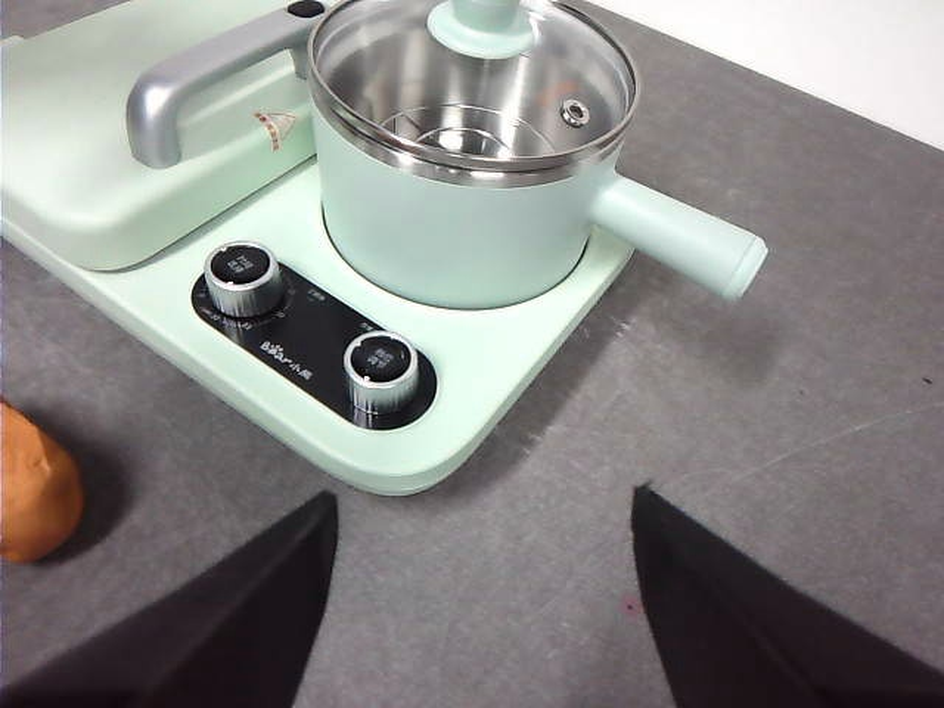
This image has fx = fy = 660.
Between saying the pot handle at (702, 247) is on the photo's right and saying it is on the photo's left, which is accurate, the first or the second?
the first
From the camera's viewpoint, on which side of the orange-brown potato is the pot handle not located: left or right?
left
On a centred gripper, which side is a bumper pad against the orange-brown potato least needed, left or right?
right
